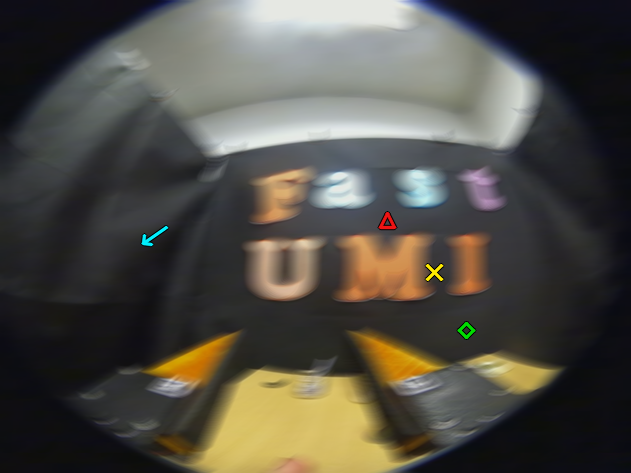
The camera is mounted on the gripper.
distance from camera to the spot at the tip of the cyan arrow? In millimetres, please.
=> Approx. 599 millimetres
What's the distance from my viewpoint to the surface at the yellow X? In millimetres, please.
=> Approx. 781 millimetres
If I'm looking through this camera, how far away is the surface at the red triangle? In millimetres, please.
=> Approx. 902 millimetres
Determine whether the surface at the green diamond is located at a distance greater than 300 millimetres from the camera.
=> Yes
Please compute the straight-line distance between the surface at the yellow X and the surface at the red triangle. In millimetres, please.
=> Approx. 325 millimetres
